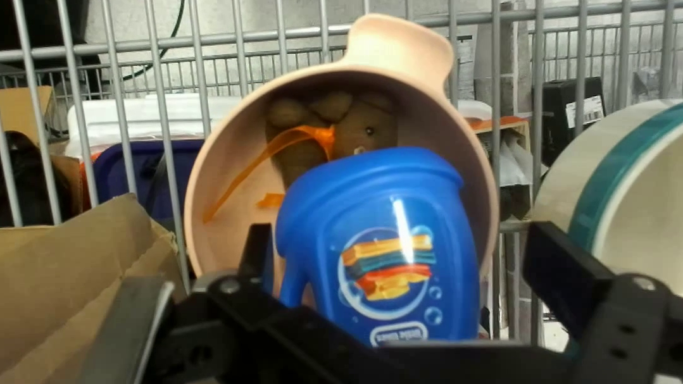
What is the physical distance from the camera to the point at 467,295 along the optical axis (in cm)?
15.5

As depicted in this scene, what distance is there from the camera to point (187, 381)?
113 mm

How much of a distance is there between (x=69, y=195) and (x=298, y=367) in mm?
561

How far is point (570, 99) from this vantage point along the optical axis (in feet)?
2.31

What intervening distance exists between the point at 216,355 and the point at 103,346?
0.103 ft

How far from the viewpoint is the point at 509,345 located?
0.10 metres

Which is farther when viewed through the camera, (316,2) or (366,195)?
(316,2)

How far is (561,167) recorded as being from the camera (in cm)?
21.6

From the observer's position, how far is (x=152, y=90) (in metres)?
0.87

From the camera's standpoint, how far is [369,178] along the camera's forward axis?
0.533ft

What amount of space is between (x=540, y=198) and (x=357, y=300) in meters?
0.12

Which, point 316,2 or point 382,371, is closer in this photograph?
point 382,371

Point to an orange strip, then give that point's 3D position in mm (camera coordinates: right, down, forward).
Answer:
(318, 133), at (-9, -24, 186)

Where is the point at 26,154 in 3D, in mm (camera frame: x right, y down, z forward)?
(-386, -46, 551)

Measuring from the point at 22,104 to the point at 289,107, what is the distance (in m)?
0.59

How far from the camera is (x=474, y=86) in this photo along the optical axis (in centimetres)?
77.8

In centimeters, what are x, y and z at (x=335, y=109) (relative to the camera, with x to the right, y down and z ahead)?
(-0.2, -3.3, 18.3)
